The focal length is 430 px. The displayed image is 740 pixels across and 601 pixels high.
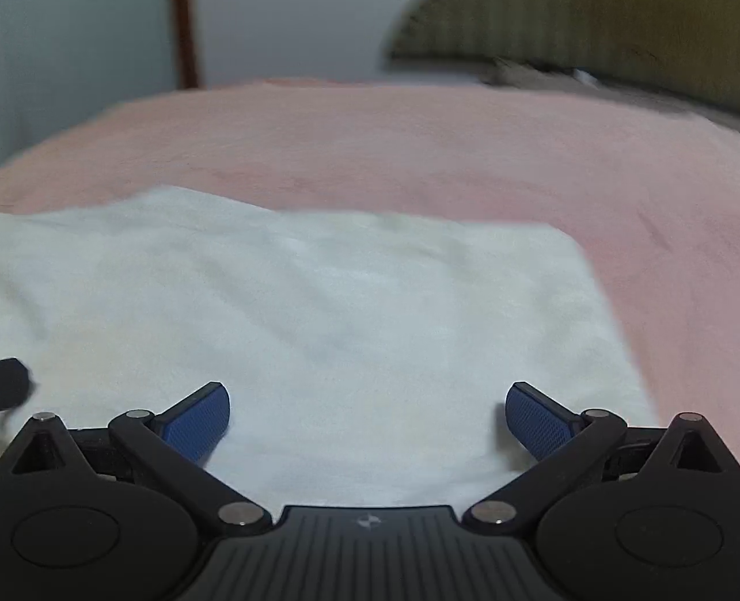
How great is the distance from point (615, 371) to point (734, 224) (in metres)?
0.284

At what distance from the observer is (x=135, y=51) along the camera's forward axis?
111.4 centimetres

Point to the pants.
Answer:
(316, 304)

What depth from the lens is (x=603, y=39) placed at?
1079 mm

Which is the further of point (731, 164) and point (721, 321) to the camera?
point (731, 164)

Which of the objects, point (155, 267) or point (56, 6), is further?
point (56, 6)

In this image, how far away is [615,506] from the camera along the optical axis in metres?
0.053

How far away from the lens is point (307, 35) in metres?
1.312

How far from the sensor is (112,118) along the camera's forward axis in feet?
1.986

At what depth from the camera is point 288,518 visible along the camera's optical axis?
58mm

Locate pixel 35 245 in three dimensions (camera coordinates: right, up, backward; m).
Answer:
(-0.220, 0.034, -0.218)

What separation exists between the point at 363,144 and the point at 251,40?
128.8cm

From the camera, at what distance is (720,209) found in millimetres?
321

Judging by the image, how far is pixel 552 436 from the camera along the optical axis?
10.2 centimetres

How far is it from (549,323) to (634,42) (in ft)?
4.785

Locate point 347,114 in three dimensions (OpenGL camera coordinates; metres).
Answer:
(-0.030, 0.241, -0.521)

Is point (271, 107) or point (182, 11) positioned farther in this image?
point (182, 11)

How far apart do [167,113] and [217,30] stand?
3.529ft
